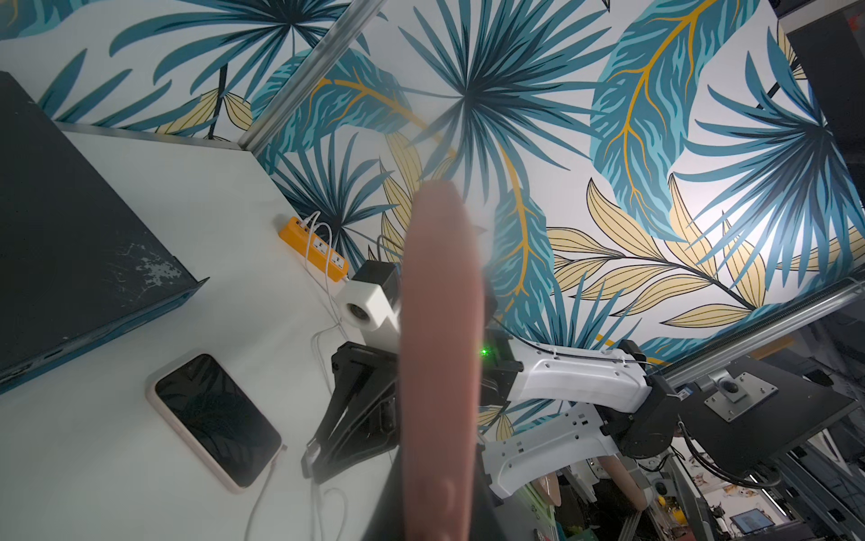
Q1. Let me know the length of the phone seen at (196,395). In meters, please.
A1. Around 0.148 m long.

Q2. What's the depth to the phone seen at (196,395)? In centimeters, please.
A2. Maybe 34.2 cm.

